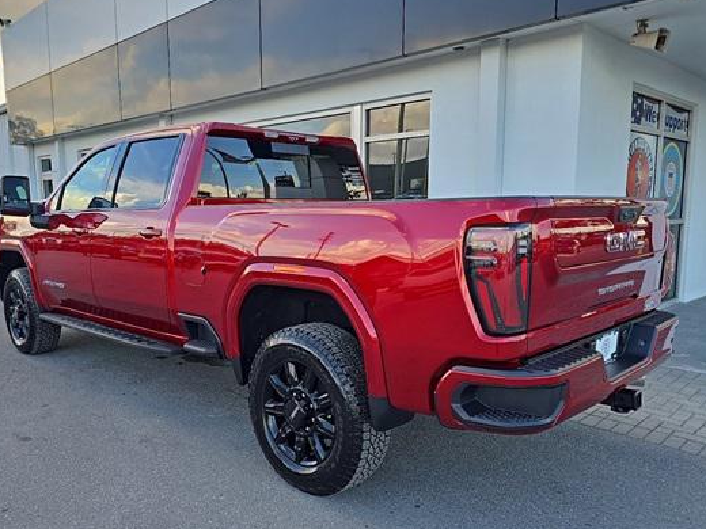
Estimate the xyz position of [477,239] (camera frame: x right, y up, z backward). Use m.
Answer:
(0.50, 0.10, -2.39)

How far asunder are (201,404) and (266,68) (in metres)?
6.19

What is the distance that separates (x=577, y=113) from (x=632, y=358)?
3819 mm

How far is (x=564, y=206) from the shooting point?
252cm

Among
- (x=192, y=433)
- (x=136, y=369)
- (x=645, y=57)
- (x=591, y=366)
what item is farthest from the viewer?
(x=645, y=57)

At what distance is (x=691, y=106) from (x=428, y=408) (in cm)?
807

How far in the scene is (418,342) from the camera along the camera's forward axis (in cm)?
258

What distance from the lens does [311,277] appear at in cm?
298

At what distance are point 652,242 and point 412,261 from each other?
1.52 m

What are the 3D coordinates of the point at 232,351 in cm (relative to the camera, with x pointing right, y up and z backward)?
(-73, -53, -354)

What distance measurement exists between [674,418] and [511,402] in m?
2.61

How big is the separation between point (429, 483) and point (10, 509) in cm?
221

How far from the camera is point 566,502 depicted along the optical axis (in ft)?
10.2

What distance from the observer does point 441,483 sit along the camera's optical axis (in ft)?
10.8

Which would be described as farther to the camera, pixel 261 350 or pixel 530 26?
pixel 530 26

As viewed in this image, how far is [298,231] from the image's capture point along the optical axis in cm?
307

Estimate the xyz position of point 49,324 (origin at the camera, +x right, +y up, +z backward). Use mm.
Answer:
(-3002, -597, -5699)

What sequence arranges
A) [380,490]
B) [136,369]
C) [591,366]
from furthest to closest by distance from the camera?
1. [136,369]
2. [380,490]
3. [591,366]

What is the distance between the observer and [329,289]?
290 cm

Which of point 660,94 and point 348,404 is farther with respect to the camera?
point 660,94

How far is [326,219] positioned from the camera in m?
2.95

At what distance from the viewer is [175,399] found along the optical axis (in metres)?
4.59

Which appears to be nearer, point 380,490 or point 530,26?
point 380,490
